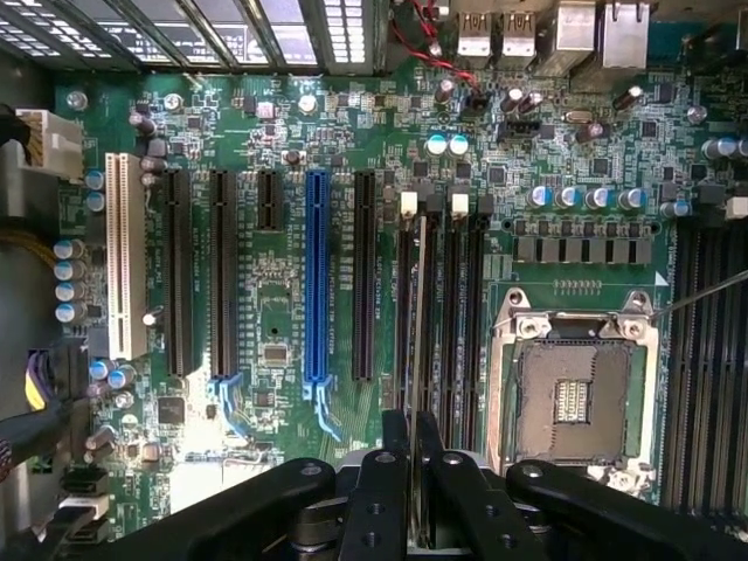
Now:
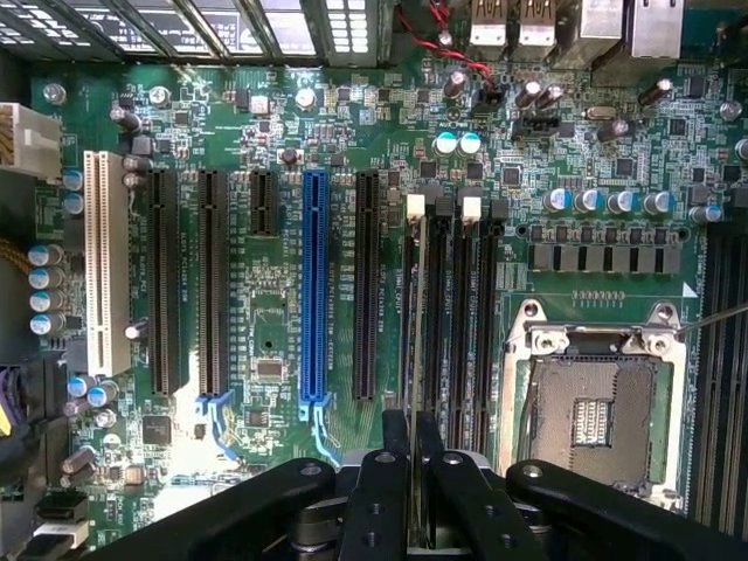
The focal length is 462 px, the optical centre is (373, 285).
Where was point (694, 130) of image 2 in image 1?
[664, 132]
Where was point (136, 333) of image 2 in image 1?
[153, 320]
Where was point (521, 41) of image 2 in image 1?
[504, 52]
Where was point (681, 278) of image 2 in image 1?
[654, 268]
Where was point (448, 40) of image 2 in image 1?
[438, 51]
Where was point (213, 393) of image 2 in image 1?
[224, 375]
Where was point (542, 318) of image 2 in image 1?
[526, 305]
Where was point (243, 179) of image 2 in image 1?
[250, 178]
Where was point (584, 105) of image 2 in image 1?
[563, 110]
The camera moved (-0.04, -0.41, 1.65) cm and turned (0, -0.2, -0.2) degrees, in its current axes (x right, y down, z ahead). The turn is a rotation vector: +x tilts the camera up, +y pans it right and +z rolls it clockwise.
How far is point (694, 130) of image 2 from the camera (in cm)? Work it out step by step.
Match in image 1: (664, 132)
Lens distortion: small
With the camera's turn undone = (664, 132) rotated by (0, 0.2, 0.2) degrees = (667, 133)
Parallax in x = 667 - 694 = -27 px
Pixels from centre = 667 - 373 = 294 px
Depth = (focal length * move right - pixels from centre * move ahead) / parallax = (462 * (-0.04) - 294 * 1.65) / (-27) = (-18.48 - 485.1) / (-27) = -503.58 / (-27) = 18.7 cm
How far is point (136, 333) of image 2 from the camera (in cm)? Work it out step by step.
Match in image 1: (153, 320)
Lens distortion: small
With the camera's turn undone = (153, 320) rotated by (0, 0.2, 0.2) degrees = (155, 319)
Parallax in x = 155 - 136 = 19 px
Pixels from centre = 155 - 373 = -218 px
Depth = (focal length * move right - pixels from centre * move ahead) / parallax = (462 * (-0.04) - (-218) * 1.65) / 19 = (-18.48 - (-359.7)) / 19 = 341.22 / 19 = 18.0 cm
